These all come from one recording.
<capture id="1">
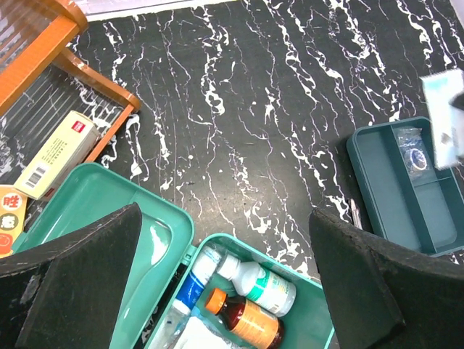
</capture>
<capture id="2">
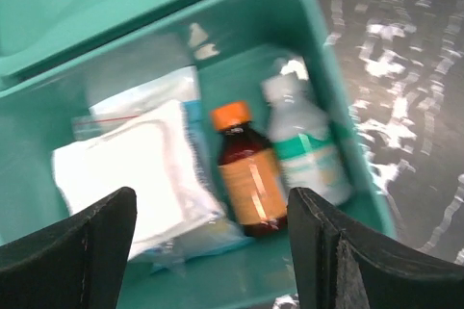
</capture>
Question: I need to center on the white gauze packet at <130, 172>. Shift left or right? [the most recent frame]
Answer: left

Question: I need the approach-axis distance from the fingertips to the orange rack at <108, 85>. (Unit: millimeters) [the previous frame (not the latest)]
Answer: 257 millimeters

